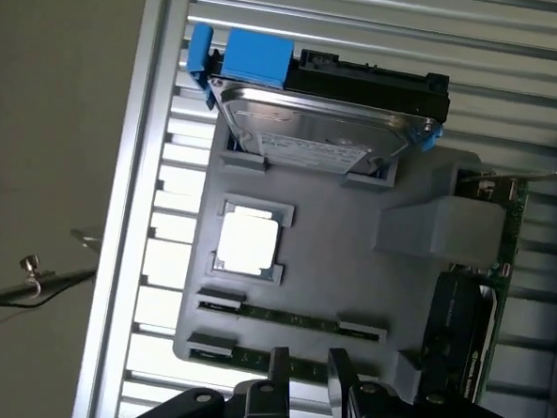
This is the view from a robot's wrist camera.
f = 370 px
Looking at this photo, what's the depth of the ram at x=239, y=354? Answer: 11.1in
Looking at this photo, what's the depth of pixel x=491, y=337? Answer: 8.6in
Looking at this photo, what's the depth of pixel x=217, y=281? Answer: 11.6in
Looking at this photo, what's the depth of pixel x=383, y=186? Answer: 10.3in
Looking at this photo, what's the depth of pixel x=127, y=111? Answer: 12.2in
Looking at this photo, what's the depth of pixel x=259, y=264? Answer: 11.1in
